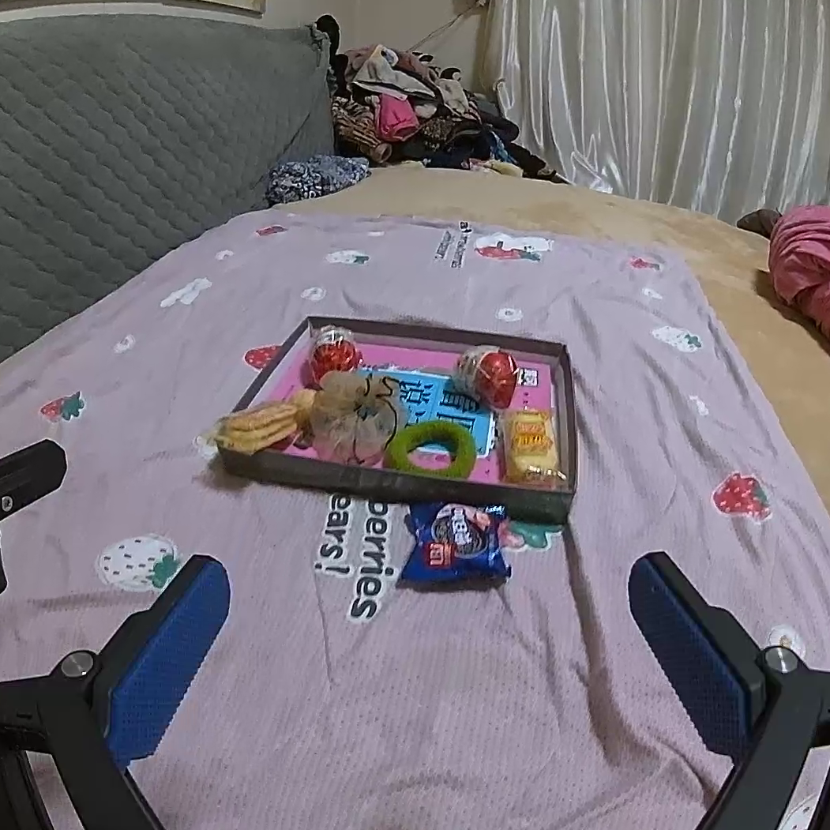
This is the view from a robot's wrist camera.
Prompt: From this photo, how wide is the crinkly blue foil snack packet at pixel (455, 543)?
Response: 6.0 centimetres

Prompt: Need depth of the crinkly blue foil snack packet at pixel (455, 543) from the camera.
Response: 32.1 centimetres

